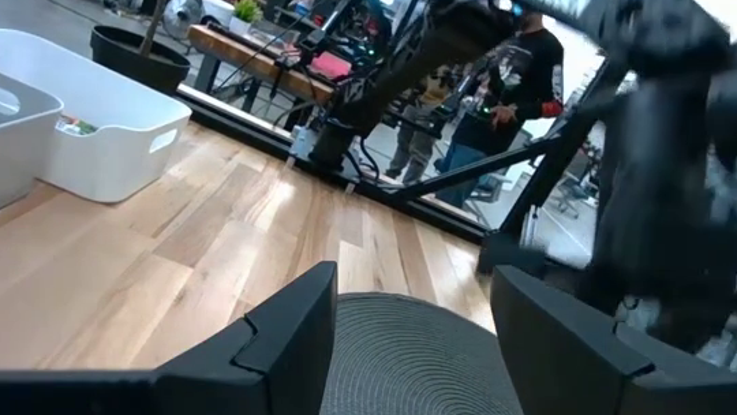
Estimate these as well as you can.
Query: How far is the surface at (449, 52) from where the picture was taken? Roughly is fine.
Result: 53 cm
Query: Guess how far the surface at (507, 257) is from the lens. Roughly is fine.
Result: 27 cm
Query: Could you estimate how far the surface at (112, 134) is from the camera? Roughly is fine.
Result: 39 cm
